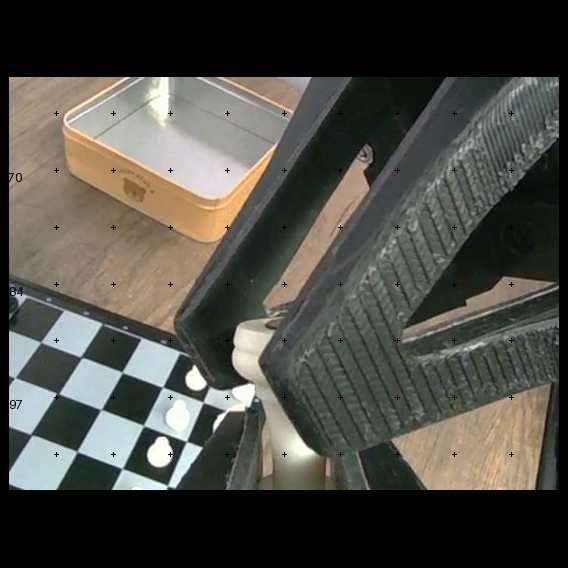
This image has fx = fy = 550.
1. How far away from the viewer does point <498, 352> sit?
about 7.0 cm
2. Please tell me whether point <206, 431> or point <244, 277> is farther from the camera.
point <206, 431>
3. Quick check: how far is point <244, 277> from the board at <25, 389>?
about 34.9 cm
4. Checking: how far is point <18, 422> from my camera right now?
about 37.0 cm
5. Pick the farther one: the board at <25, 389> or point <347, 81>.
the board at <25, 389>
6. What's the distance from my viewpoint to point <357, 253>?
about 6.3 cm
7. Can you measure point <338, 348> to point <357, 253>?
about 1.1 cm
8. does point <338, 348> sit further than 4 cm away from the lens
yes
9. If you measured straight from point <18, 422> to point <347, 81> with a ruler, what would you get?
about 35.4 cm
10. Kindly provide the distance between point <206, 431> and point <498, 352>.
about 34.7 cm
